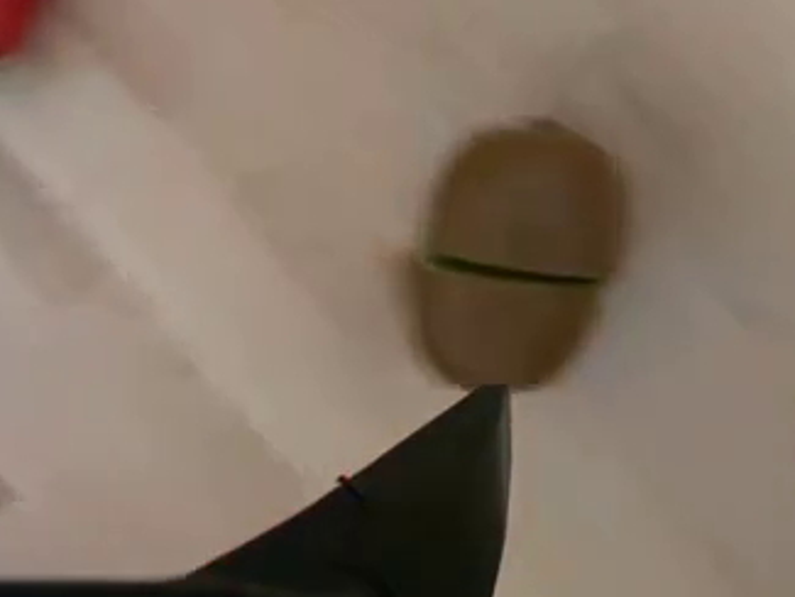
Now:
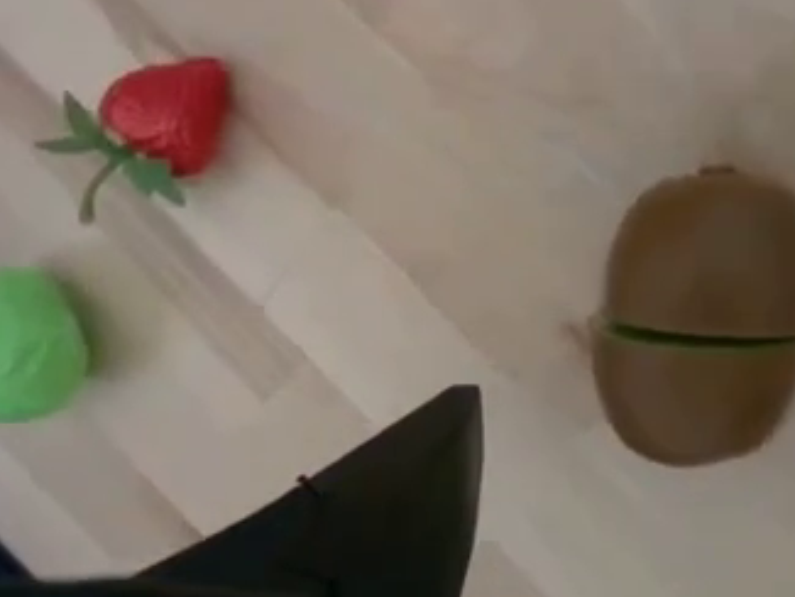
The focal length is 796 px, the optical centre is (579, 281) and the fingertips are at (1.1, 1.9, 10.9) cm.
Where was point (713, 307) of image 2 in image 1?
[526, 245]
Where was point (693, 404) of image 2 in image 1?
[498, 333]
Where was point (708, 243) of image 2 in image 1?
[525, 184]
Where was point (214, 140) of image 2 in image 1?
[23, 25]
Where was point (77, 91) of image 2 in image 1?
out of view
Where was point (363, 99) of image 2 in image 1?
[197, 5]
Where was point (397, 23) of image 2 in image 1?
out of view
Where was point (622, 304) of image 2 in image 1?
[445, 237]
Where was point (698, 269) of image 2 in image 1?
[518, 212]
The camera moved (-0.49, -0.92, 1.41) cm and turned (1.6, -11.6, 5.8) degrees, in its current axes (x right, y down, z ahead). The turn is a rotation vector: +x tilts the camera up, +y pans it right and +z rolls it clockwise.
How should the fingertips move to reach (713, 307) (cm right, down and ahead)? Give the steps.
Match in image 1: (526, 245)
Lens distortion: small
With the camera's turn undone = (526, 245) rotated by (-1.6, 11.6, -5.8) degrees = (685, 264)
Parallax in y = 264 − 307 = -43 px
Pixels from centre = 264 − 281 = -17 px
Depth = (focal length × move down − pixels from centre × move ahead) / parallax = (796 × (-0.92) − (-17) × 1.41) / (-43) = (-732.32 − (-23.97)) / (-43) = -708.35 / (-43) = 16.5 cm
Right of the camera = (x − centre x) × depth / focal length = (713 − 579) × 16.5 / 796 = 2.8 cm
Down from the camera = (y − centre y) × depth / focal length = (307 − 281) × 16.5 / 796 = 0.5 cm
From the fingertips = (right, down, depth) − fingertips = (2.8, 0.5, 16.5) − (1.1, 1.9, 10.9) = (1.7, -1.4, 5.6) cm
Between the fingers? no
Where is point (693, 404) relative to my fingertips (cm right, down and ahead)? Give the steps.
Match in image 1: (498, 333)
Lens distortion: small
With the camera's turn undone = (498, 333) rotated by (-1.6, 11.6, -5.8) degrees = (666, 355)
Parallax in y = 355 − 404 = -49 px
Pixels from centre = 355 − 281 = 74 px
Depth = (focal length × move down − pixels from centre × move ahead) / parallax = (796 × (-0.92) − 74 × 1.41) / (-49) = (-732.32 − 104.34) / (-49) = -836.66 / (-49) = 17.1 cm
Right of the camera = (x − centre x) × depth / focal length = (693 − 579) × 17.1 / 796 = 2.4 cm
Down from the camera = (y − centre y) × depth / focal length = (404 − 281) × 17.1 / 796 = 2.6 cm
From the fingertips = (right, down, depth) − fingertips = (2.4, 2.6, 17.1) − (1.1, 1.9, 10.9) = (1.3, 0.7, 6.2) cm
Between the fingers? no
